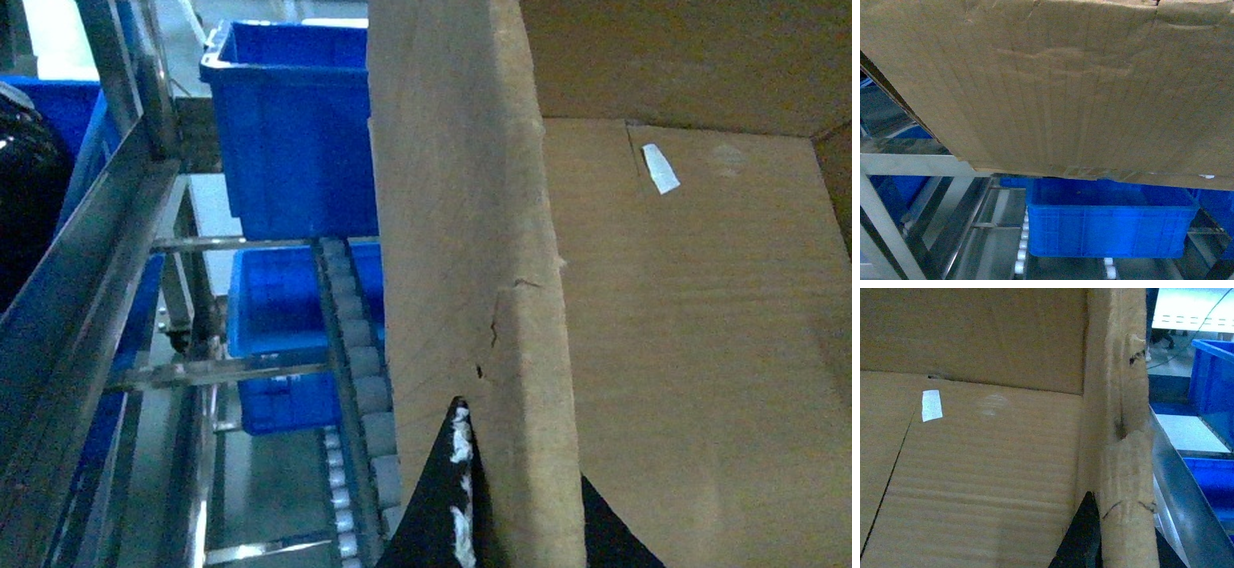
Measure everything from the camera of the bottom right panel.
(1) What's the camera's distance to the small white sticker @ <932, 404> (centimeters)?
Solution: I'd estimate 29.0cm.
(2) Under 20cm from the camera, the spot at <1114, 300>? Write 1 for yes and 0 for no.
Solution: 1
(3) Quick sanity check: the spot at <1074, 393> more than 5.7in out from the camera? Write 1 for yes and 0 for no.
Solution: 1
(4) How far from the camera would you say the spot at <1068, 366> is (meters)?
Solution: About 0.257m.
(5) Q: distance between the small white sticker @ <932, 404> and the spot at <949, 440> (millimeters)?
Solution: 41mm or so.
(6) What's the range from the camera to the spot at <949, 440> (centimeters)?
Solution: Roughly 27.3cm.
